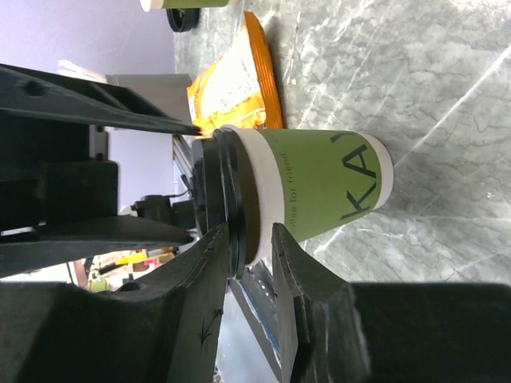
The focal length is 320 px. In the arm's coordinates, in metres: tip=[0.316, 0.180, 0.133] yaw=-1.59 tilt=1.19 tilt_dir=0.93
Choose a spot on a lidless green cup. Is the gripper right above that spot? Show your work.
Lidless green cup: pixel (322, 179)
Going straight down, the gripper lands at: (253, 227)
Gap right in the image ~ -0.010 m (measured parallel to the ground, though from here the point appears right of the landing spot)
Gap up in the image ~ 0.016 m
Image right, in the arm's axes = (cos(yaw), sin(yaw)) = (cos(-1.59), sin(-1.59)) = (-0.019, -1.000)
Image up, in the arm's axes = (-sin(yaw), cos(yaw)) = (1.000, -0.019)
Move = gap right * image right + gap up * image up = -0.010 * (-0.019, -1.000) + 0.016 * (1.000, -0.019) = (0.016, 0.010) m
Target = tip + move = (0.316, 0.180) + (0.016, 0.010) = (0.332, 0.190) m
Distance to move = sqrt(0.016**2 + 0.010**2) = 0.019 m
Lined up (within 0.02 m)? 0.019 < 0.02, so yes
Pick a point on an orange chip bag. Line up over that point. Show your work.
Orange chip bag: pixel (235, 93)
Going straight down, the gripper lands at: (253, 227)
Gap right in the image ~ -0.236 m
Gap up in the image ~ 0.058 m
Image right, in the arm's axes = (cos(yaw), sin(yaw)) = (cos(-1.59), sin(-1.59)) = (-0.019, -1.000)
Image up, in the arm's axes = (-sin(yaw), cos(yaw)) = (1.000, -0.019)
Move = gap right * image right + gap up * image up = -0.236 * (-0.019, -1.000) + 0.058 * (1.000, -0.019) = (0.062, 0.235) m
Target = tip + move = (0.316, 0.180) + (0.062, 0.235) = (0.378, 0.415) m
Distance to move = sqrt(0.062**2 + 0.235**2) = 0.243 m
Lined up to begin with (within 0.02 m)? 0.243 >= 0.02, so no
